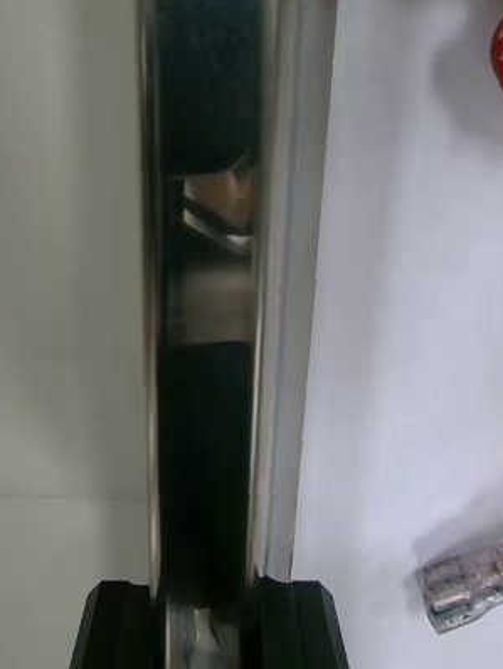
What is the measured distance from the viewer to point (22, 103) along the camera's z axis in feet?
0.285

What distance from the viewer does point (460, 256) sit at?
0.101 m

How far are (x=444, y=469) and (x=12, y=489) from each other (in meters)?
0.075

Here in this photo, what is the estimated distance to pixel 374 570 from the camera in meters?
0.127

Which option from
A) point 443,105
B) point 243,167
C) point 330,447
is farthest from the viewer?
point 330,447

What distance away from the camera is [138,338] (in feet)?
0.339

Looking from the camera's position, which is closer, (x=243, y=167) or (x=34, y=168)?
(x=243, y=167)

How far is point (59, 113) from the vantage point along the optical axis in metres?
0.088

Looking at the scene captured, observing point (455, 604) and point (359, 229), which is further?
point (455, 604)

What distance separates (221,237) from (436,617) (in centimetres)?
9.3

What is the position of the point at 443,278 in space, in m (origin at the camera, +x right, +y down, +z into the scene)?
(0.029, -0.009, 0.102)

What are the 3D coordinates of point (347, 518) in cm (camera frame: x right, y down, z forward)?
(1.7, 3.2, 12.1)

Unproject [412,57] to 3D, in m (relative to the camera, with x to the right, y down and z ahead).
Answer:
(0.022, -0.037, 0.087)

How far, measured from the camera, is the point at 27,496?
0.381 ft

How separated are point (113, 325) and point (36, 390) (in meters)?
0.018

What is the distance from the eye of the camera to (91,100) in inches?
3.44

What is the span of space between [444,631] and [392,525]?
0.028m

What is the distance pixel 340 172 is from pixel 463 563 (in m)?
0.076

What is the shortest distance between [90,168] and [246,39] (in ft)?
0.124

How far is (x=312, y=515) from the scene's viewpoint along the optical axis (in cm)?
12.0

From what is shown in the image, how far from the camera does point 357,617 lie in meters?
0.132

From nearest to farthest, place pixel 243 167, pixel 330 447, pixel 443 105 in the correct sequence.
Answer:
1. pixel 243 167
2. pixel 443 105
3. pixel 330 447

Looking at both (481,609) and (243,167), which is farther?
(481,609)
